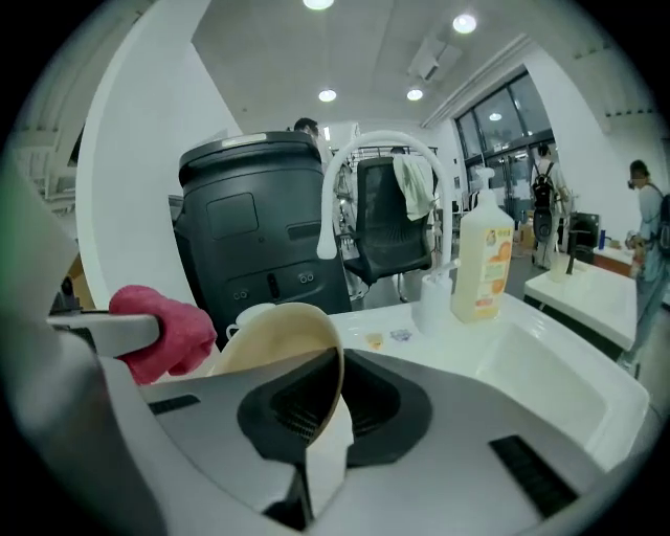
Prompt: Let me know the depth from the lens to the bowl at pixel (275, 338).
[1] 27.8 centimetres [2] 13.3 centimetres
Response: 2

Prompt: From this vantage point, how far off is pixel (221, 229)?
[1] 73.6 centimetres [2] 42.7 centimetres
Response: 2

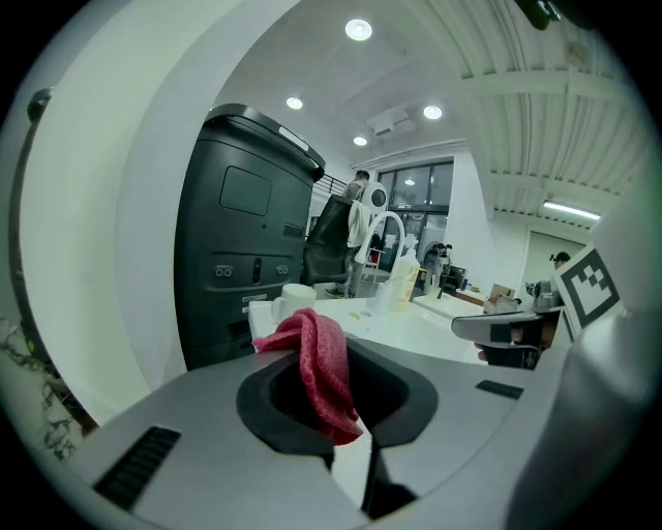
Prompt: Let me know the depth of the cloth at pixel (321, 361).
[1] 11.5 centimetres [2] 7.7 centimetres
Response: 2

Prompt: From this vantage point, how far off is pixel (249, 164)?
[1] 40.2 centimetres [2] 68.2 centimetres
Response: 1

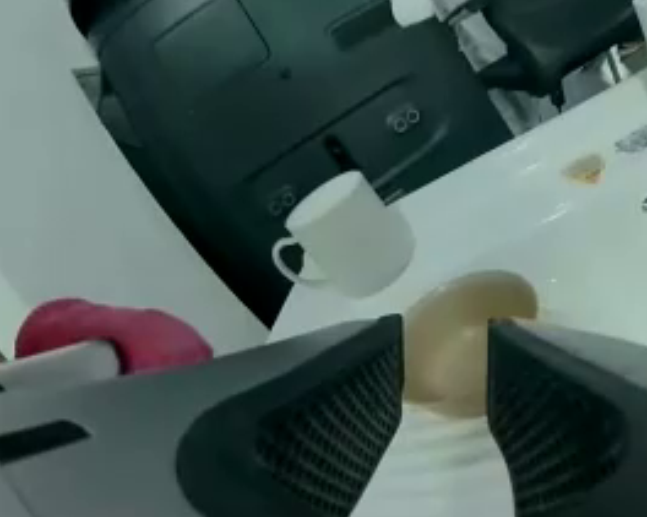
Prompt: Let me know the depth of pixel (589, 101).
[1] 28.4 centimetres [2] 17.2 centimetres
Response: 1

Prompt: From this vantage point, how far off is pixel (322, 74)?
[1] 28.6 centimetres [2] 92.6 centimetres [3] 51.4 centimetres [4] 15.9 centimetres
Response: 3

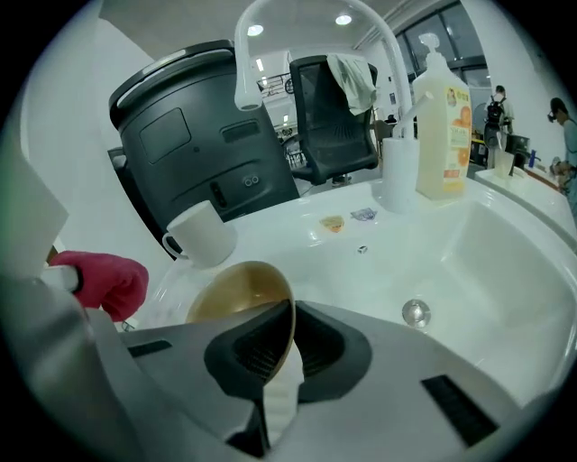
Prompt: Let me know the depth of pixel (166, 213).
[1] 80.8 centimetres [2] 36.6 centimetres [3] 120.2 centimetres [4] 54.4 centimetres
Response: 2

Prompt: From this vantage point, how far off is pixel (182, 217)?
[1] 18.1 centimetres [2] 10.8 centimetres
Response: 1

